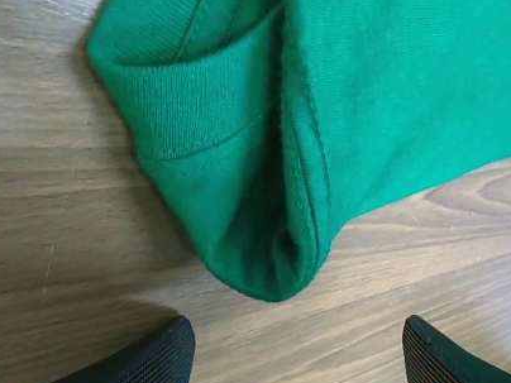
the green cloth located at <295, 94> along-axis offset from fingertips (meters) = 0.019
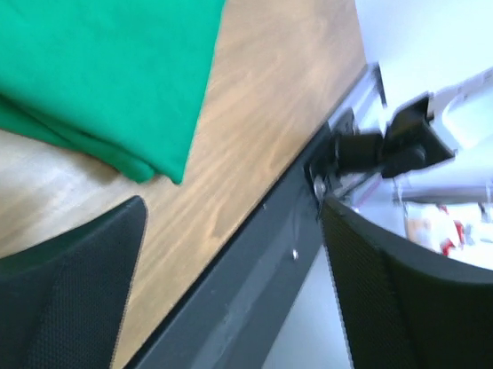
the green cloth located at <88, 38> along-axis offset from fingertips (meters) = 0.092
